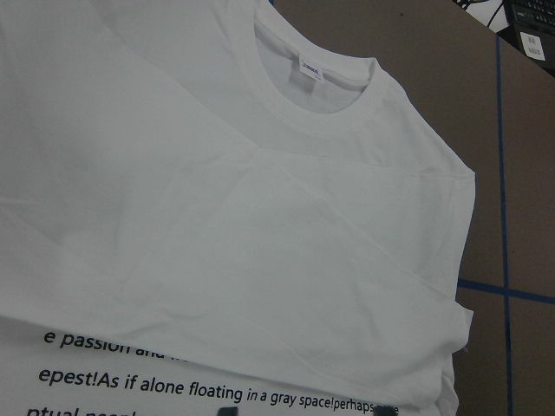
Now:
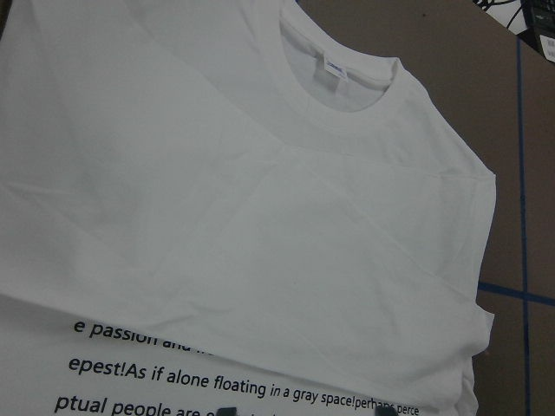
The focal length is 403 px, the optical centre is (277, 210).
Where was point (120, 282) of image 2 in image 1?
[91, 292]
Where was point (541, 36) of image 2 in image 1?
[522, 34]
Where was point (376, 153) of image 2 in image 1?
[354, 154]
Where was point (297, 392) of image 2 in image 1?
[275, 395]
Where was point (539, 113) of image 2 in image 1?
[519, 110]
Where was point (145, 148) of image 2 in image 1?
[114, 155]
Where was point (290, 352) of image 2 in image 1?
[267, 356]
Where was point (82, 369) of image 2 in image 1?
[53, 380]
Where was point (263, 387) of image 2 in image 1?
[239, 392]
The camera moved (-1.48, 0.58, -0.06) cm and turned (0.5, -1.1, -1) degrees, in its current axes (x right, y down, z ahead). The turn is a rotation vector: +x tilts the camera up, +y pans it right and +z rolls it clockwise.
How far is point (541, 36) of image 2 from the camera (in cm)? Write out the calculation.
In image 1: (522, 34)
Lens distortion: small
Corrected for the turn = (522, 34) rotated by (-0.5, 1.1, 1) degrees = (535, 40)
Shift in x = 535 − 541 = -6 px, too small to triangulate
Depth by eye ≈ 76.5 cm
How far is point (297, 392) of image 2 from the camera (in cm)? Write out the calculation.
In image 1: (275, 395)
Lens distortion: small
Corrected for the turn = (275, 395) rotated by (-0.5, 1.1, 1) degrees = (279, 399)
Shift in x = 279 − 297 = -18 px
Pixels from centre = 279 − 277 = 2 px
Depth = (focal length × move right − pixels from centre × move ahead) ÷ shift = (403 × (-1.48) − 2 × (-0.06)) ÷ (-18) = (-596.44 − (-0.12)) ÷ (-18) = -596.32 ÷ (-18) = 33.1 cm
